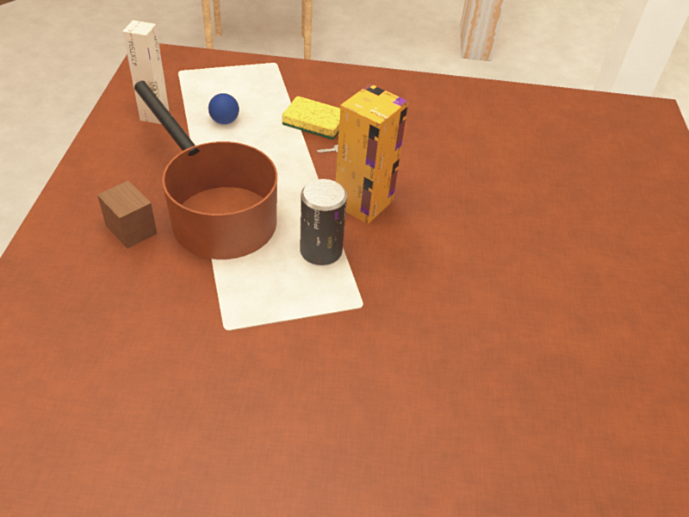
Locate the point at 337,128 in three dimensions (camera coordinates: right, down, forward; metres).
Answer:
(-0.013, -0.238, 1.229)

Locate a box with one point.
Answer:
(145, 64)

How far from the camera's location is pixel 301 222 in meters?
0.974

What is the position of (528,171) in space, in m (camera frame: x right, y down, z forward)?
(0.332, -0.158, 1.209)

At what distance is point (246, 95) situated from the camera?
1.312m

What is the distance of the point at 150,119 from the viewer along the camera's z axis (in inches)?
48.50

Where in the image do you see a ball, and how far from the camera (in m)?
(223, 109), 1.201 m

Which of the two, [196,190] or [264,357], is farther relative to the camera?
[196,190]

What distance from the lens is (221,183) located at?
1.113 metres

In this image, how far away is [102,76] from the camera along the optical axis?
2.696 meters

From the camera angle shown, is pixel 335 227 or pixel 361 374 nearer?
pixel 361 374

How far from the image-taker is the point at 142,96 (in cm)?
109.3

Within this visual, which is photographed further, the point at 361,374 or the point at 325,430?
the point at 361,374

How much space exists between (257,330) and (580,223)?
57.2cm

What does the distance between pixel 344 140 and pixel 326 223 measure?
0.143m

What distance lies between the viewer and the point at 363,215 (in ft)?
3.550

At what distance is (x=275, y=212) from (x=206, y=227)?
0.385ft

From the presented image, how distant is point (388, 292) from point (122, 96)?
26.79 inches

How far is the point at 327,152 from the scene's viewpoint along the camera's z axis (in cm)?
120.9

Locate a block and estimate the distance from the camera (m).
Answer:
(127, 214), 0.979 m
